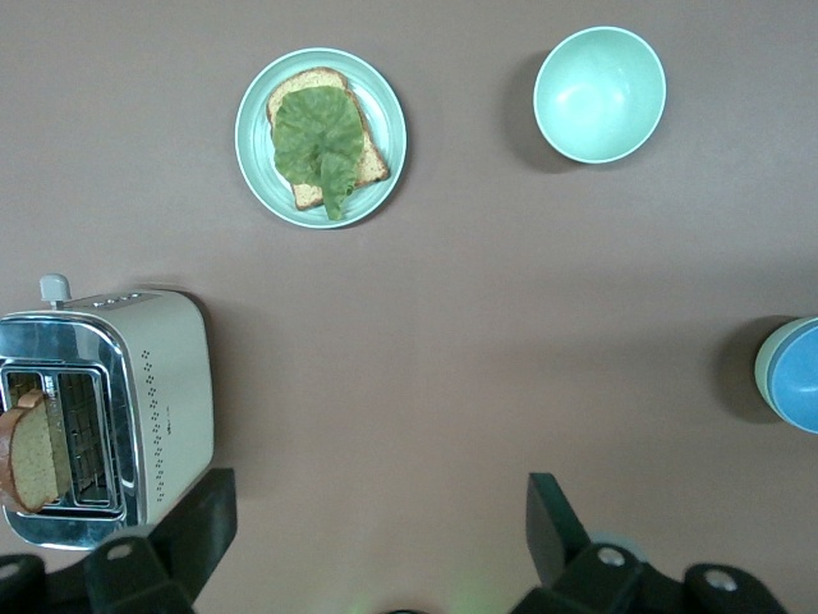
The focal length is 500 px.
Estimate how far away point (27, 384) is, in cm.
47.5
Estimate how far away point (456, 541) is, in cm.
67.4
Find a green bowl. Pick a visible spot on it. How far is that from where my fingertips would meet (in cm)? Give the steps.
Where the fingertips would meet: at (382, 499), depth ≈ 16.4 cm
Green bowl: at (763, 371), depth ≈ 56.9 cm
Forward = object depth - fingertip depth = 56.9 - 16.4 = 40.5 cm
Right of the fingertips ≈ 41.7 cm
Down from the fingertips ≈ 0.6 cm
Total distance = √(forward² + right² + down²) = √(40.5² + 41.7² + 0.6²) = 58.1 cm
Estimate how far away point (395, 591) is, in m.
0.696
